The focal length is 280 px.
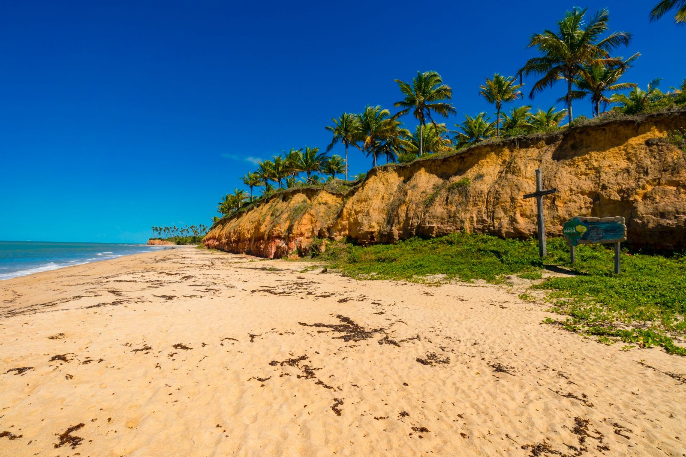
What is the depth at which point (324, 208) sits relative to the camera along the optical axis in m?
26.5

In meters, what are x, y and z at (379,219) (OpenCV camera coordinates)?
(2.85, -0.68, 21.42)

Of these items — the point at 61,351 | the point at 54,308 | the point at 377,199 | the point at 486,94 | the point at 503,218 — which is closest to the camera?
the point at 61,351

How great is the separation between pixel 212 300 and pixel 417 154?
101ft

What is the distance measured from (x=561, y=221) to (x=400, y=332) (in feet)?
43.1

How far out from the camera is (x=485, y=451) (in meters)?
3.10

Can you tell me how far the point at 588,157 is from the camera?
48.8 ft

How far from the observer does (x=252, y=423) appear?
352 centimetres

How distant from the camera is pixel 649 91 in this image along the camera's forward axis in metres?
24.6

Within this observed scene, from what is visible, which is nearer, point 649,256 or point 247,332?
point 247,332

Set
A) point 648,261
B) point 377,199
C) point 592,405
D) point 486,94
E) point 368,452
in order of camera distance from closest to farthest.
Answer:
point 368,452
point 592,405
point 648,261
point 377,199
point 486,94

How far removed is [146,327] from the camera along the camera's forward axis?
6680 millimetres

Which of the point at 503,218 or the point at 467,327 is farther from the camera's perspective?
the point at 503,218

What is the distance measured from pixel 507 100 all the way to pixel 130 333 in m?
33.3

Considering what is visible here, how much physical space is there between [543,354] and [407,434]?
367 centimetres

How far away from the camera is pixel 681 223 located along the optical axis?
11.5 meters

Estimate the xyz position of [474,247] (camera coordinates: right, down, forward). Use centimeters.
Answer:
(738, 107, 1546)

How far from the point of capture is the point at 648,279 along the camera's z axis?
30.6 ft

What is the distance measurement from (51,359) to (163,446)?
147 inches

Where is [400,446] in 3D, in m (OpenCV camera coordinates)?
(0.66, 2.51, 3.16)

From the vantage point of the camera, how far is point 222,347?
18.6 feet

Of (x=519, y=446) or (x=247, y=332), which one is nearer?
(x=519, y=446)

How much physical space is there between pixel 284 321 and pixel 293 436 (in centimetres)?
414
